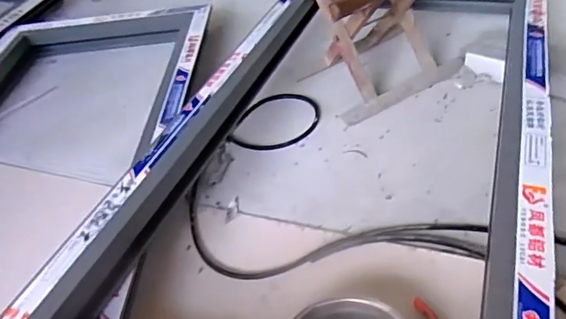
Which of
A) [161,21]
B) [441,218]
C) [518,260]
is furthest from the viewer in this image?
[161,21]

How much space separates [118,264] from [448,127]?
0.66 metres

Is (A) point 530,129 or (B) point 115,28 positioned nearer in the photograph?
(A) point 530,129

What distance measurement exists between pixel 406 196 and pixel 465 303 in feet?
0.76

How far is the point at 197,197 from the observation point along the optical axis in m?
0.88

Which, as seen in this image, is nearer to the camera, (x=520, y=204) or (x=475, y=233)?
(x=520, y=204)

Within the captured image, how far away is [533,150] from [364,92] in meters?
0.40

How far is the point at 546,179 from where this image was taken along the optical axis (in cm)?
62.4

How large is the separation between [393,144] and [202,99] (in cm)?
36.9

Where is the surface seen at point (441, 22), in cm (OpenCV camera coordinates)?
(42.5, -36.4, 128.4)

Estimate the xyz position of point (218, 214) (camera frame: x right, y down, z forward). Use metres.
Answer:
(-0.111, 0.095, 0.847)

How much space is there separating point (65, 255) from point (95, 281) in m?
0.05

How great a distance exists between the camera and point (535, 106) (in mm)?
739

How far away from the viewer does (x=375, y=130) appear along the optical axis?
3.139ft

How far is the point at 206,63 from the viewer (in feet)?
4.49

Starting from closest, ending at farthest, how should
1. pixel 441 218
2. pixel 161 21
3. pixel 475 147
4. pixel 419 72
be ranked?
pixel 441 218 < pixel 475 147 < pixel 419 72 < pixel 161 21

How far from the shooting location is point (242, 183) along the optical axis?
0.90 m

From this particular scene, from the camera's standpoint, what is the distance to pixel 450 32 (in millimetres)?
1232

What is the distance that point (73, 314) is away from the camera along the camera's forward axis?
599mm

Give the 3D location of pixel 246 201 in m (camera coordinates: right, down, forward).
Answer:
(-0.065, 0.074, 0.868)

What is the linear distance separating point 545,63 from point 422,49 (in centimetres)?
28.6

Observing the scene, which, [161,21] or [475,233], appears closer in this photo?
[475,233]

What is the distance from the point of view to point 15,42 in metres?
1.31
